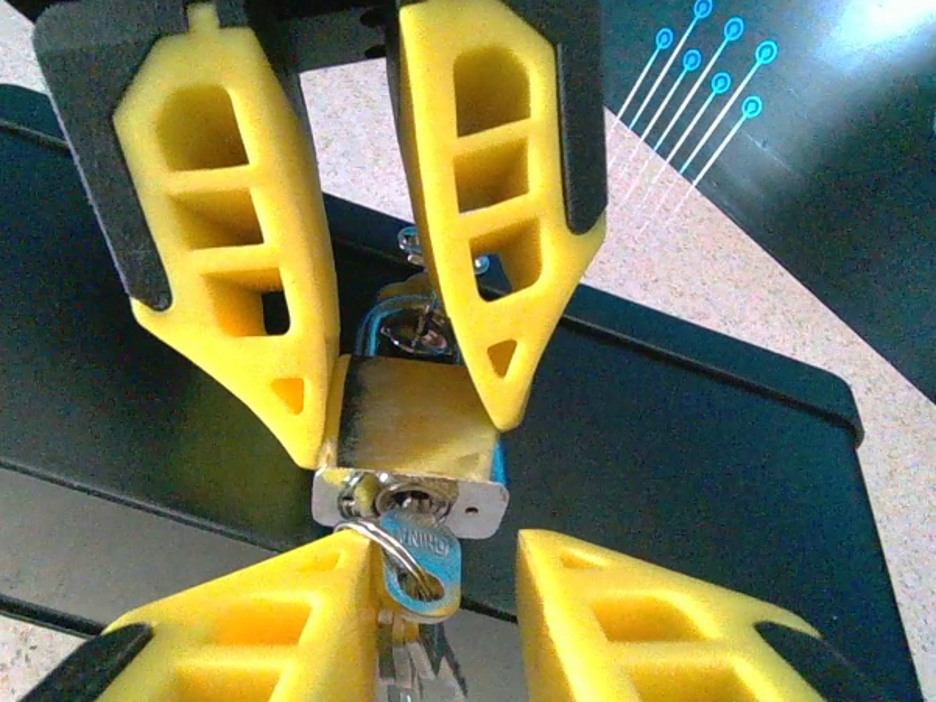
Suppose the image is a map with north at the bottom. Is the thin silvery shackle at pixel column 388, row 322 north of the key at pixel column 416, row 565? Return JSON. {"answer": "no"}
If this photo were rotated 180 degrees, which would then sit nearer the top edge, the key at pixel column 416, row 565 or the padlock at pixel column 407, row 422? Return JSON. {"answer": "the key"}
